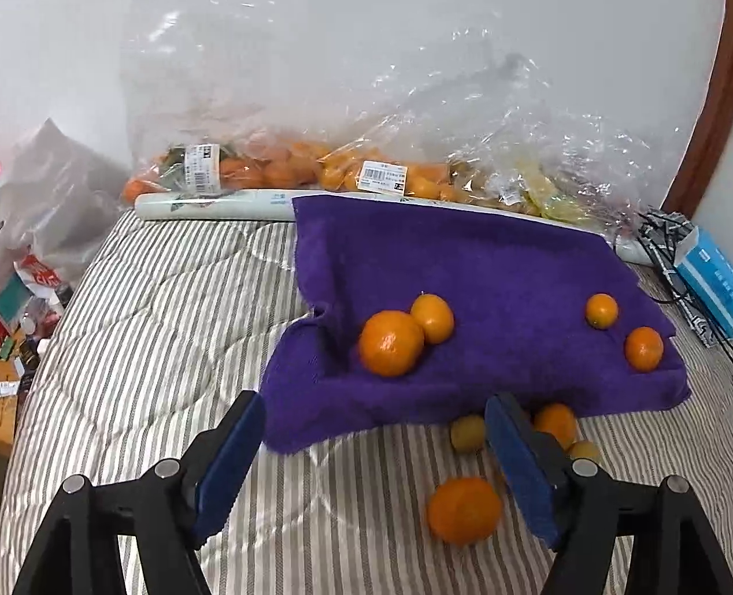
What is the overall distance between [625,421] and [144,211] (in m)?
0.519

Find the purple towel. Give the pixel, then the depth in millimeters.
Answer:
(474, 261), 341 millimeters

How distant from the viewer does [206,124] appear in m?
0.301

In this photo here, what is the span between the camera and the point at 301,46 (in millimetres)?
328

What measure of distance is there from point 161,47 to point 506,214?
1.218 feet

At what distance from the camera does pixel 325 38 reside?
1.078 ft

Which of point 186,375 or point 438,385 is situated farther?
point 186,375

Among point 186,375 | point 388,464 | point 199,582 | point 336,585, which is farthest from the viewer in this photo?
point 186,375

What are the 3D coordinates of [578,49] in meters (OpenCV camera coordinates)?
(0.306, -0.365, 0.353)

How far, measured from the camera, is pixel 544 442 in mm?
79

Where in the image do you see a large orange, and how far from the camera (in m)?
(464,510), 0.156 m

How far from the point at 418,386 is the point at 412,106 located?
1.087 feet

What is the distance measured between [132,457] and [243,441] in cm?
15.9

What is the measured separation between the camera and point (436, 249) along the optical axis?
13.50 inches

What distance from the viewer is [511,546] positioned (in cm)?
16.4

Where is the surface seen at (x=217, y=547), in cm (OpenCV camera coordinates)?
(-8.5, 13.9, 15.0)

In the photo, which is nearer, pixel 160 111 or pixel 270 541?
pixel 270 541

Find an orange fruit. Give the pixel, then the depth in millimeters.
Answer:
(556, 423), 200 millimeters

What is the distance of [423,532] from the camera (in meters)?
0.171

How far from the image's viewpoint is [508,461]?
0.086 metres
